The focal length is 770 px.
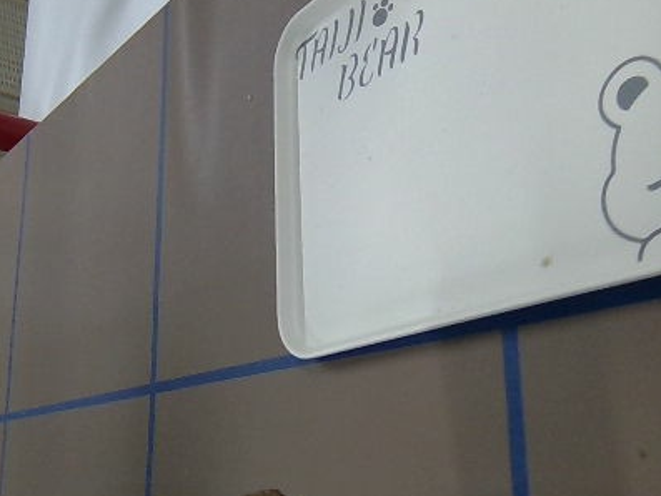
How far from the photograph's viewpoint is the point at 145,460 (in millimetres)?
690

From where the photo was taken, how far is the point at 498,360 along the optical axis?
16.15 inches

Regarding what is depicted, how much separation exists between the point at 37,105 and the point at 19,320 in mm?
546

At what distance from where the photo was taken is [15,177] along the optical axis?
1121 mm

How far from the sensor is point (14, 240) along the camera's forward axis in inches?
42.59

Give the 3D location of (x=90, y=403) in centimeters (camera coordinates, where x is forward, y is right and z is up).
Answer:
(79.9, -25.2, -16.3)

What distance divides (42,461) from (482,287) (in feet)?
2.131

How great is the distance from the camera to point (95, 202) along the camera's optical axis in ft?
2.894

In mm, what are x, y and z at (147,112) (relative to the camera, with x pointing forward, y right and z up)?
(814, -190, 141)

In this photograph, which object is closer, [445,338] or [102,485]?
[445,338]

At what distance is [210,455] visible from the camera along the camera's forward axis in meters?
0.609

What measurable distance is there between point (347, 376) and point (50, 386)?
1.714 feet

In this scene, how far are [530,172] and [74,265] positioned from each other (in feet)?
2.076

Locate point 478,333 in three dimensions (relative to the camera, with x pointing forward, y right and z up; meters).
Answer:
(0.425, 0.082, -0.048)

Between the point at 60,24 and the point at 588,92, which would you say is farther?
the point at 60,24

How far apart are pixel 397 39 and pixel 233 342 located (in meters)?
0.262

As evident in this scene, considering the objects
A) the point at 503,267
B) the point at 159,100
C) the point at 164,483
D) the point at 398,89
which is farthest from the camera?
the point at 159,100

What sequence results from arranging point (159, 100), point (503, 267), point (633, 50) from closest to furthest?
point (633, 50), point (503, 267), point (159, 100)

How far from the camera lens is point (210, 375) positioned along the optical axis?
24.84 inches

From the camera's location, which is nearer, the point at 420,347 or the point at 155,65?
the point at 420,347

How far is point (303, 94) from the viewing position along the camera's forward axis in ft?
1.949

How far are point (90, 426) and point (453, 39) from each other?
0.546 m

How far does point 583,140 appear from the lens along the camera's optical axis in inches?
15.55
